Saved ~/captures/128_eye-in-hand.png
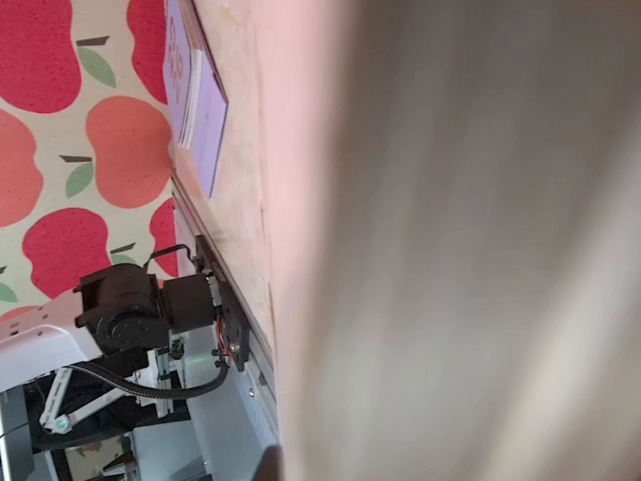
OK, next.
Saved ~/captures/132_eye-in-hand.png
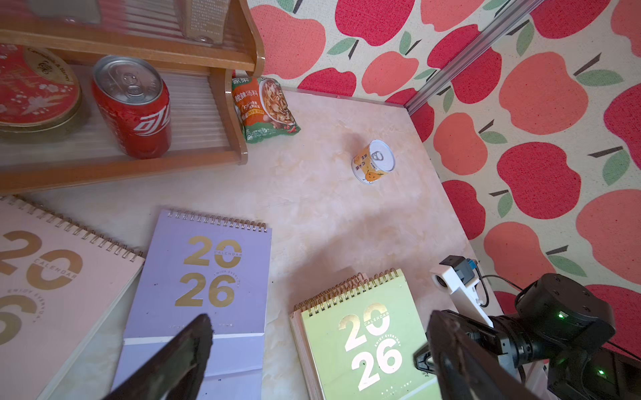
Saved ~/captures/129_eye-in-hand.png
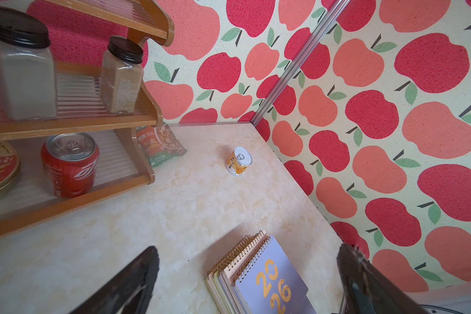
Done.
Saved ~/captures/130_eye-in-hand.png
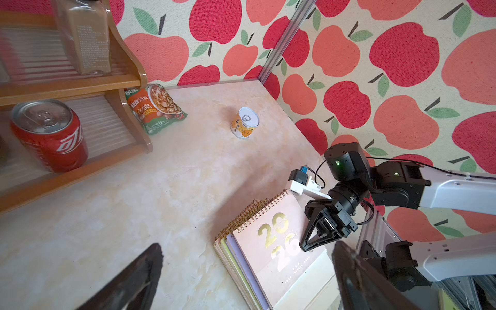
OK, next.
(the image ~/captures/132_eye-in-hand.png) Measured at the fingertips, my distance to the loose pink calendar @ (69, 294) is 0.276 m.
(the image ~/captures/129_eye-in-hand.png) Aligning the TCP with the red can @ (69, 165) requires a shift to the left.
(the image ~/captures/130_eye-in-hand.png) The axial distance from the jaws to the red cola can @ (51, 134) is 0.147 m.
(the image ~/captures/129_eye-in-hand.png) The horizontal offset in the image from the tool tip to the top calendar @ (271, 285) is 0.054 m to the right.
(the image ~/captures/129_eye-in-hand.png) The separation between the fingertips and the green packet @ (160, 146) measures 0.442 m.
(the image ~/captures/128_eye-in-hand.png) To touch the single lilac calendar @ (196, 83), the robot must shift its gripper 0.128 m to the left, 0.021 m up and 0.415 m forward.
